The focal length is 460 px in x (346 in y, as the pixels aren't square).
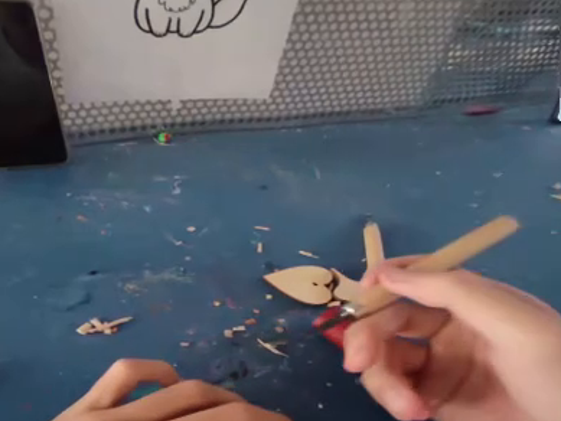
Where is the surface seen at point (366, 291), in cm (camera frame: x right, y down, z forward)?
(3.7, 4.8, 20.9)

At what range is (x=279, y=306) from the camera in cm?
30.4

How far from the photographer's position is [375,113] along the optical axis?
24.84 inches

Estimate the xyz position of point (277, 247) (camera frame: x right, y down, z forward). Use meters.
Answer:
(-0.004, 0.040, 0.362)

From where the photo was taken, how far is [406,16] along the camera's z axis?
1.813ft

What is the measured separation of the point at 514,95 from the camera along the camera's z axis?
2.535ft

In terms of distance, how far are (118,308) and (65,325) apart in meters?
0.04

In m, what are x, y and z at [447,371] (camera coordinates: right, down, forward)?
(0.076, 0.098, 0.213)

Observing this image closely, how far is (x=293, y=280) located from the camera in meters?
0.33

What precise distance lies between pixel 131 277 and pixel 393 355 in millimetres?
188

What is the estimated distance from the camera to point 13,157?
0.40 meters

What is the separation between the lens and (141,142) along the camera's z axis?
50.1 centimetres

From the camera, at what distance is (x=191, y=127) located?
527 millimetres

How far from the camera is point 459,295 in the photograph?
0.606 feet

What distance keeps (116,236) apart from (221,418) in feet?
0.74
